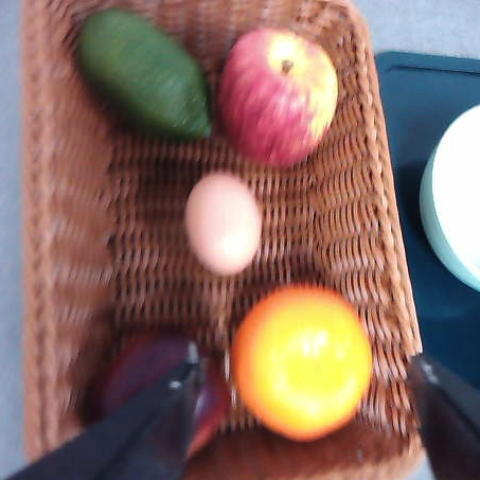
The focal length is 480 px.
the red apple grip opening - 7 centimeters
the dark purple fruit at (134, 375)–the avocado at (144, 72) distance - 16 centimeters
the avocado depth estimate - 26 centimeters
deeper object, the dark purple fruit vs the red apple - the red apple
